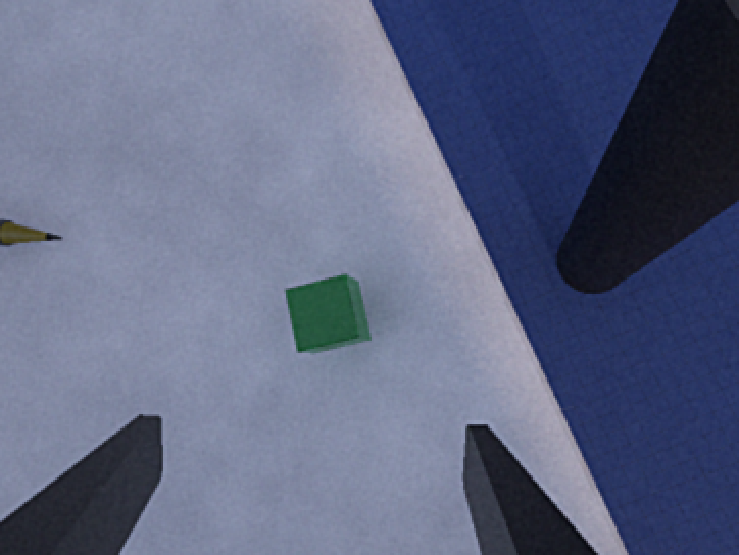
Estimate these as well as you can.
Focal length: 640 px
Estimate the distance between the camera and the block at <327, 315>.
22.3 cm

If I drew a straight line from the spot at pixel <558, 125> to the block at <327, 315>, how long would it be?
73.9 cm

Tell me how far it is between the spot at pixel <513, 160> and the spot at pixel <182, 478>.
72.6 cm

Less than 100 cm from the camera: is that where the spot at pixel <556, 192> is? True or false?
True

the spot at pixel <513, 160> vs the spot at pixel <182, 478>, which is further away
The spot at pixel <513, 160>

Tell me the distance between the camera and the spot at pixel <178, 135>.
27.1 cm

